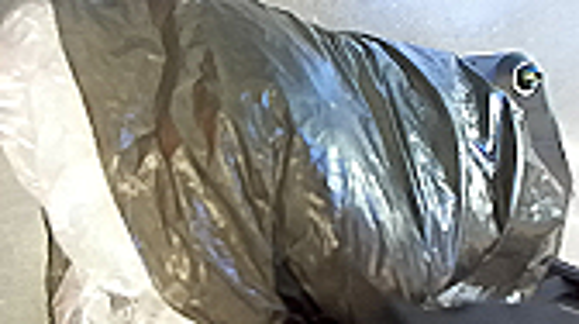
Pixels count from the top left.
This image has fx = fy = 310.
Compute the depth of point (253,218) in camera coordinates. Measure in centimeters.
Roughly 12.1 cm
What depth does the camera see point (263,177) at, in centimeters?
Roughly 12.1 cm
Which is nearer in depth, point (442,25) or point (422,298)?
Point (422,298)
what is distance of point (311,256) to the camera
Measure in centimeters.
Roughly 12.2 cm
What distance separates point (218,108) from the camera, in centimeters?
Roughly 12.5 cm
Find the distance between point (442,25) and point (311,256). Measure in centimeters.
Roughly 94.8 cm
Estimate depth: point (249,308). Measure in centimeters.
Roughly 12.0 cm
